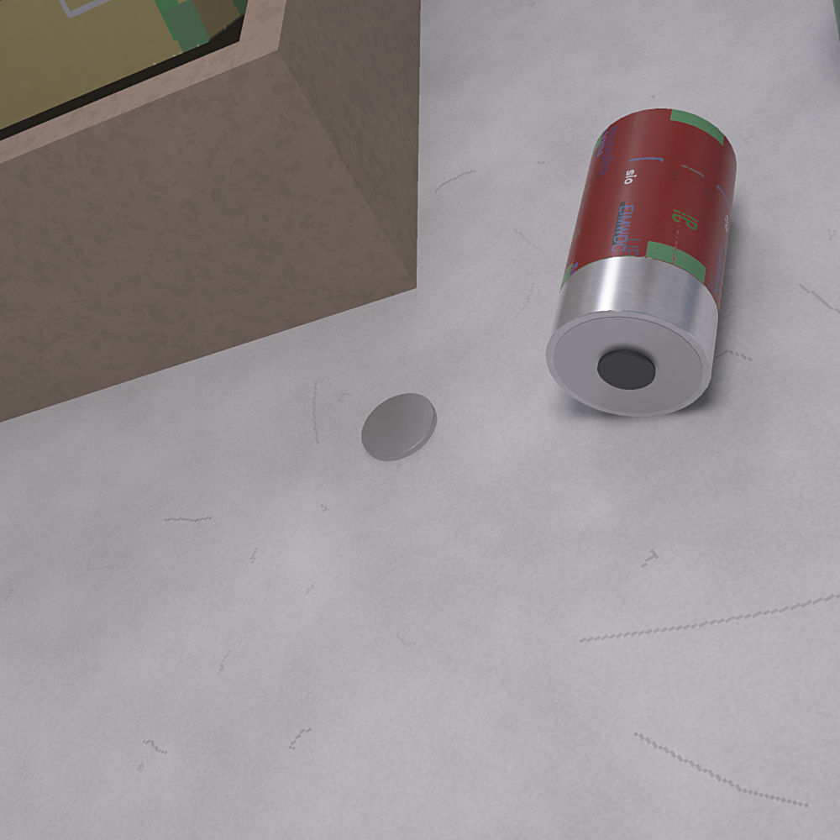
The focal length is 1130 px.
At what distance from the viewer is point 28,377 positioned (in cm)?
32.4

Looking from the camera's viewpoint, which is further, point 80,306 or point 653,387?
point 80,306

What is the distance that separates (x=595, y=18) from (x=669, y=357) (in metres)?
0.165

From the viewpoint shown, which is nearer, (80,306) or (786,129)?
(786,129)

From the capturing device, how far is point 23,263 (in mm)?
292

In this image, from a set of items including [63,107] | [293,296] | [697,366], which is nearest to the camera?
[697,366]

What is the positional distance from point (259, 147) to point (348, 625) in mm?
113

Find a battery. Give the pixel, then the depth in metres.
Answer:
(646,266), 0.221 metres

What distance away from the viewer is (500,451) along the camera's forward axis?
9.83 inches

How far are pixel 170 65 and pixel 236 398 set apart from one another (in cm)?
20.1

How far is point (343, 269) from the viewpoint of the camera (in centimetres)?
29.3

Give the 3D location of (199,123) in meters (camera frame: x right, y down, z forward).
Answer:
(-0.051, -0.068, 0.261)

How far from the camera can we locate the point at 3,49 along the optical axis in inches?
14.89

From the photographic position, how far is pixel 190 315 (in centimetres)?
30.6

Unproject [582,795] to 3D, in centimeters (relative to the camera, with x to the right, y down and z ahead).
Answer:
(2.8, 6.4, 19.3)

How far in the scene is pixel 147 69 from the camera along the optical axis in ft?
1.474

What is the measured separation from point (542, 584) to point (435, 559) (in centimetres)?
2.6

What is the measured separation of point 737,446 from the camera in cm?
22.5
